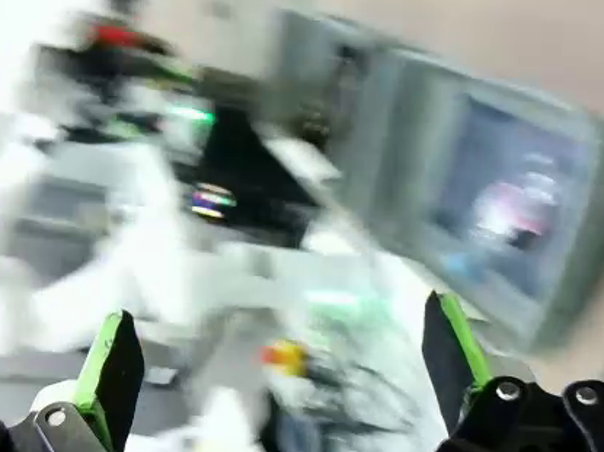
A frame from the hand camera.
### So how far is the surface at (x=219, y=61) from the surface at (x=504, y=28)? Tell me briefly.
I get 229.3 cm.

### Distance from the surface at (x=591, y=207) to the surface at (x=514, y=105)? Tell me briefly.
~18.3 cm

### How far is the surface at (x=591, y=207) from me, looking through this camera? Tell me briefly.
It's roughly 37.2 cm from the lens.

